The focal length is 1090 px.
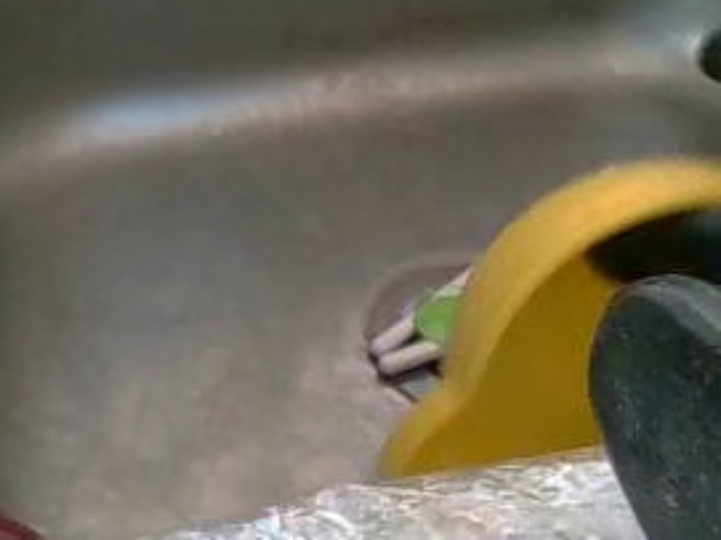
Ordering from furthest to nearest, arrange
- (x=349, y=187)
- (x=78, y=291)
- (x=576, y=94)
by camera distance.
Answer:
(x=576, y=94)
(x=349, y=187)
(x=78, y=291)

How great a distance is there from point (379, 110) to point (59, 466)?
0.226m

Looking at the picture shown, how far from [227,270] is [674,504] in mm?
338

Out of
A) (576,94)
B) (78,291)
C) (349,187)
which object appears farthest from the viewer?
(576,94)

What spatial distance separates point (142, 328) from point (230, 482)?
0.242 ft

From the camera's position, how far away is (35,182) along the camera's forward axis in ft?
1.360

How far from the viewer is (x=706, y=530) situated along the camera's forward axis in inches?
3.46

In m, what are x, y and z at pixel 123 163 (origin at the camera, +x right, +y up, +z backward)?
(-0.100, 0.045, -0.442)

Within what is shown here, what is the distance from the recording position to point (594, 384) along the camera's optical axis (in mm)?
109

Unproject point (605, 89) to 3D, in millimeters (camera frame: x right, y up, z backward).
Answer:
(111, 84, -517)

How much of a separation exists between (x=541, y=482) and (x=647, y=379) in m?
0.037

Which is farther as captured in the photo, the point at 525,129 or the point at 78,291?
the point at 525,129

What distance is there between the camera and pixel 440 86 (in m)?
0.497

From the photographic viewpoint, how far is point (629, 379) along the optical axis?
0.333 feet

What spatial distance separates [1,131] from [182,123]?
83 millimetres

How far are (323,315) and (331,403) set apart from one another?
4.1 cm

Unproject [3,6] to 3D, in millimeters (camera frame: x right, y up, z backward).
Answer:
(-131, 98, -381)

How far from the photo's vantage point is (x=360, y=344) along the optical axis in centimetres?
40.7

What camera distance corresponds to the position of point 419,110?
49.3 cm

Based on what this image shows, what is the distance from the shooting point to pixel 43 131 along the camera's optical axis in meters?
0.420

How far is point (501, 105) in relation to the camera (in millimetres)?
504

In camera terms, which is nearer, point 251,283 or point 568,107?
point 251,283
